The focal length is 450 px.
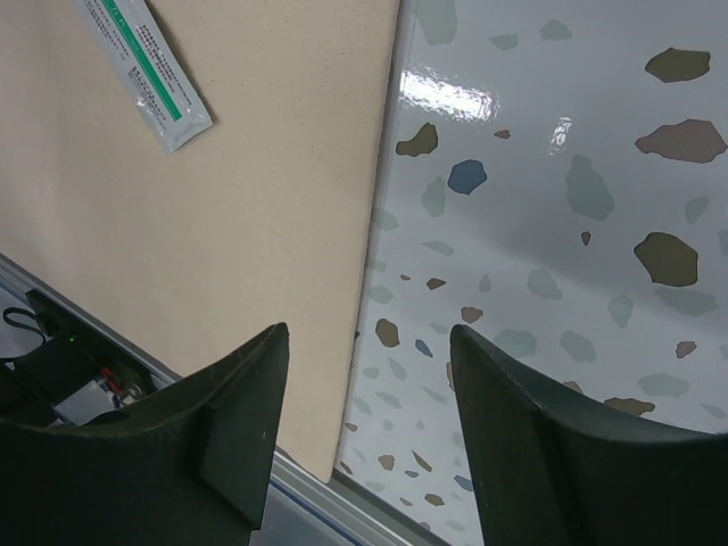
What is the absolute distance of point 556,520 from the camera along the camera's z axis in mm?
67

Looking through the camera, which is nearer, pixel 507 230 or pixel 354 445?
pixel 507 230

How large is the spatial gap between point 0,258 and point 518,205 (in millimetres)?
606

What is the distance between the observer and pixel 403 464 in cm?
29.5

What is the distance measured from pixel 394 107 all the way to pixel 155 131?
0.141 metres

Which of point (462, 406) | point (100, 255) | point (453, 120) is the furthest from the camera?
point (100, 255)

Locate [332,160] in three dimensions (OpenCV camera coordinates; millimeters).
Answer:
(-17, -50, 186)

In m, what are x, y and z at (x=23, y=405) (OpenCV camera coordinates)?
(-0.338, 0.121, 0.427)

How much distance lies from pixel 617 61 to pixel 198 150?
0.189 metres

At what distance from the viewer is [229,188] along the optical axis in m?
0.230

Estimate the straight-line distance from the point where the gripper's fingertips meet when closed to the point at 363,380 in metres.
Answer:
0.124

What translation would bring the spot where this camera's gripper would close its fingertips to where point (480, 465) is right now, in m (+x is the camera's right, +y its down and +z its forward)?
(0.028, 0.027, -0.041)

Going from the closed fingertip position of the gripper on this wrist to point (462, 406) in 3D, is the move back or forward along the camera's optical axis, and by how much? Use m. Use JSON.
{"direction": "back", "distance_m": 0.020}

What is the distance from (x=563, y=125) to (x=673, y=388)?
10.6 centimetres

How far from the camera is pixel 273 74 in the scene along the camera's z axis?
178 millimetres

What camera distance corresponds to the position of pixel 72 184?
32.1cm

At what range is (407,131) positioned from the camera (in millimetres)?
165

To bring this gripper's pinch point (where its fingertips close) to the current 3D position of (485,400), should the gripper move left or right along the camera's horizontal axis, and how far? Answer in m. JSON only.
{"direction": "right", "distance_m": 0.028}

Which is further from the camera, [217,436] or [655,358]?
[655,358]

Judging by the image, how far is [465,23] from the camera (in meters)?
0.135

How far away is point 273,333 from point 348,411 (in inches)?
7.04

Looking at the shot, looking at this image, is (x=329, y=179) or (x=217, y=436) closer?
(x=217, y=436)

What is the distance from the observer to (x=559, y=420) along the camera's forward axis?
2.76 inches

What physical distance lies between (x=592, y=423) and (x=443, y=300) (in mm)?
134

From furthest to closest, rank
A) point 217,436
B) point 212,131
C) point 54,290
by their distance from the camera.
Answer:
point 54,290 → point 212,131 → point 217,436

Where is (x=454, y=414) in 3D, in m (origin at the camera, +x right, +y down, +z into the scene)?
(0.044, 0.072, 0.239)

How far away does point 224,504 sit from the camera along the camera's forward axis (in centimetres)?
8.5
